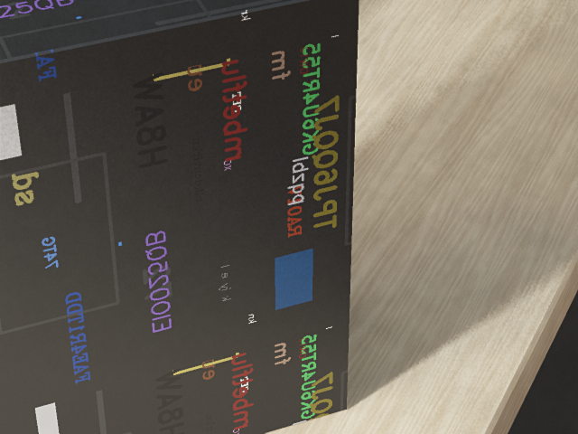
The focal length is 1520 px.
camera-to-spot at <5, 431> distance ... 56.8 cm.
the spot at <326, 376> z distance from camera ... 61.8 cm.
Euclidean distance the spot at <60, 276> to the spot at <103, 306> ... 2.3 cm.
farther one between the spot at <60, 276> and the spot at <387, 144> ... The spot at <387, 144>.
the spot at <103, 306> z distance from camera ... 55.1 cm.
direct distance the spot at <387, 144>–the spot at <326, 376> ... 20.0 cm.
estimated depth of the spot at <344, 59> ... 52.7 cm.
3D distance between the spot at <344, 59> and the spot at <181, 250> ... 9.1 cm.
